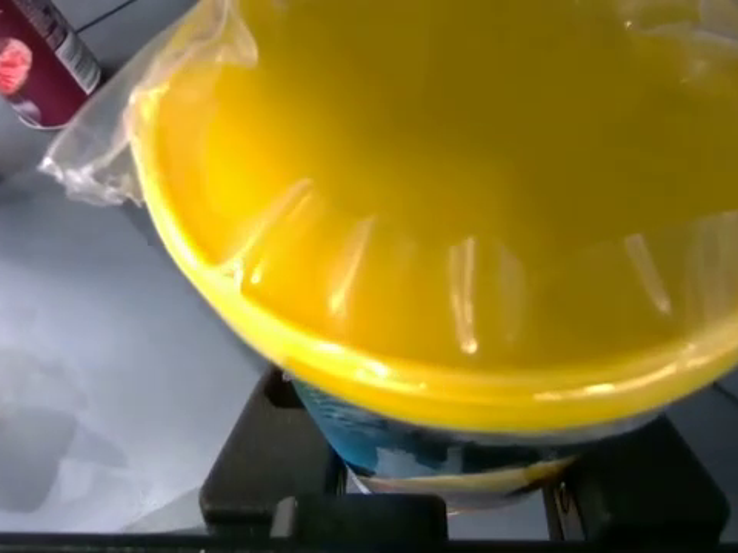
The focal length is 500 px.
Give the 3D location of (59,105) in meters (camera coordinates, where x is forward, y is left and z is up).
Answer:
(0.335, 0.200, 0.111)

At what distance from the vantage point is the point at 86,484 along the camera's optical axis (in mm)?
238

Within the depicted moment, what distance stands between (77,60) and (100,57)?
0.067 meters

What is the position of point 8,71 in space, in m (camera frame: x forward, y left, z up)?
(0.308, 0.213, 0.122)

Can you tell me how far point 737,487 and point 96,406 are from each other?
0.297 meters

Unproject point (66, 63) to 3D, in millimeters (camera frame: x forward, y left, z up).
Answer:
(320, 187, 132)

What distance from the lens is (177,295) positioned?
284 millimetres

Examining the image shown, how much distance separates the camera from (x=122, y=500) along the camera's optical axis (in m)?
0.233

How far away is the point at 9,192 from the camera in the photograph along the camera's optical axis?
333mm

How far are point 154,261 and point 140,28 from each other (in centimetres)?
21.9

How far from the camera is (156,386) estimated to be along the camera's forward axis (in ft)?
0.848

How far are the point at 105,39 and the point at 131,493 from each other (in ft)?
1.120

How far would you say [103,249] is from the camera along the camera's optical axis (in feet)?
0.998

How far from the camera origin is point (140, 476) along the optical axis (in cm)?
23.7

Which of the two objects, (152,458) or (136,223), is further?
(136,223)

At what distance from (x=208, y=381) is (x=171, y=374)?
20 millimetres

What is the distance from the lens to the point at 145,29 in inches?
15.55

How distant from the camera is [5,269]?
0.304 meters

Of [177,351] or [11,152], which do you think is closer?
[177,351]

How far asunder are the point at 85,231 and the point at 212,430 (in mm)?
156

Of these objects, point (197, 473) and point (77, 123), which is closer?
point (197, 473)
